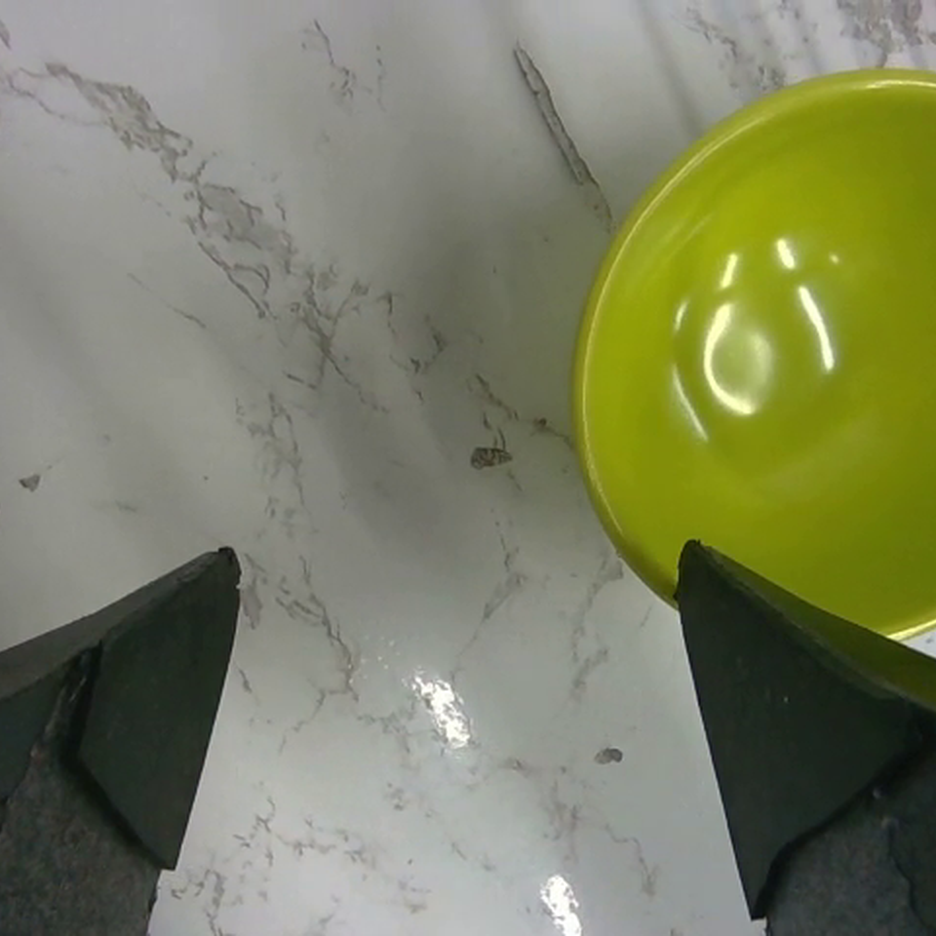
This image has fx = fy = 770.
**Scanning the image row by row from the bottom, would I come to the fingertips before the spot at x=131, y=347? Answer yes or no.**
Yes

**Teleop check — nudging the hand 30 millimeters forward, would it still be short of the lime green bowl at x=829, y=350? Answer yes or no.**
Yes

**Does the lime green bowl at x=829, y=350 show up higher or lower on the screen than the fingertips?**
Higher

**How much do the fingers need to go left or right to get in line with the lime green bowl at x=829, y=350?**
3.6 inches right

